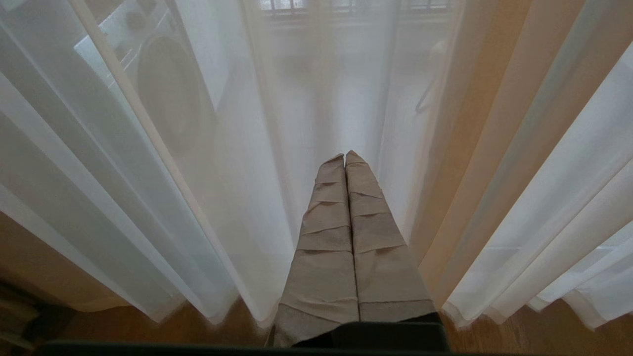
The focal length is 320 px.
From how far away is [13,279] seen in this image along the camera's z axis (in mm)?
1045

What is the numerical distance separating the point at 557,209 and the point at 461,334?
0.624 m

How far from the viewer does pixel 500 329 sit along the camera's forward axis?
3.484ft

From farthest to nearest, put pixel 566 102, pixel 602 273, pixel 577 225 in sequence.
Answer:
pixel 602 273 → pixel 577 225 → pixel 566 102

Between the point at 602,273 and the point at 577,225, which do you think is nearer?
the point at 577,225

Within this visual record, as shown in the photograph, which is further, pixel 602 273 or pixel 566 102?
pixel 602 273

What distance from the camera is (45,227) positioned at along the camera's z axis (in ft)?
2.505

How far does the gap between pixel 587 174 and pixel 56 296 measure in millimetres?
1583

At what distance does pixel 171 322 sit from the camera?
3.826ft

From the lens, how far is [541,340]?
1.035 meters

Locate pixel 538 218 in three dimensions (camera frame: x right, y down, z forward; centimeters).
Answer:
(46.7, 8.3, 67.5)

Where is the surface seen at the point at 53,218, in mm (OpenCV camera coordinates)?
(-649, 97, 769)

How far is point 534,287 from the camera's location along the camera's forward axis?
881mm

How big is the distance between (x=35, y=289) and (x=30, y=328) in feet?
0.548

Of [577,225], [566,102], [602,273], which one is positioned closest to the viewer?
[566,102]

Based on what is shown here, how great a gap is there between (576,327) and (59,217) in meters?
1.575

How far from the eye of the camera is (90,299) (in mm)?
1130

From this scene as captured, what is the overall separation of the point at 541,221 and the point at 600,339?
712mm

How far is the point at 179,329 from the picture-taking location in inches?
45.38

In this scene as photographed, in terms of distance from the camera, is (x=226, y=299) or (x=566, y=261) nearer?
(x=566, y=261)

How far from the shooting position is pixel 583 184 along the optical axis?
57.1 cm

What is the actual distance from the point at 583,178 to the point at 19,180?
1.133 meters

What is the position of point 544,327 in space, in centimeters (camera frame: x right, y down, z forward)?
(75.3, 49.7, 105.8)
